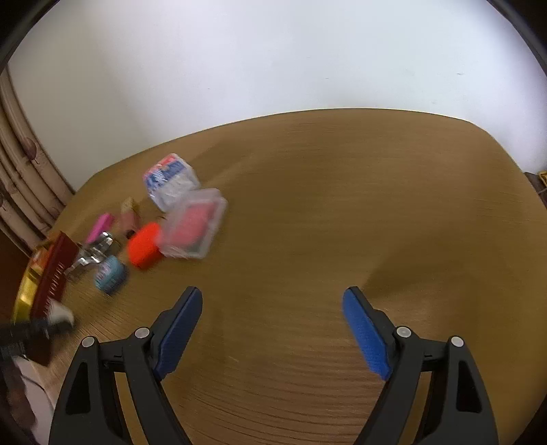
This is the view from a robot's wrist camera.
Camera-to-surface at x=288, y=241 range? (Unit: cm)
Approx. 17 cm.

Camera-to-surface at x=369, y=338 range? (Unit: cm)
Approx. 7 cm.

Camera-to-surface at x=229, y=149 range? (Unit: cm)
Approx. 30 cm.

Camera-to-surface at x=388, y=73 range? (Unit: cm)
Approx. 25 cm.

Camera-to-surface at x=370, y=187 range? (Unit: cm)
Approx. 19 cm.

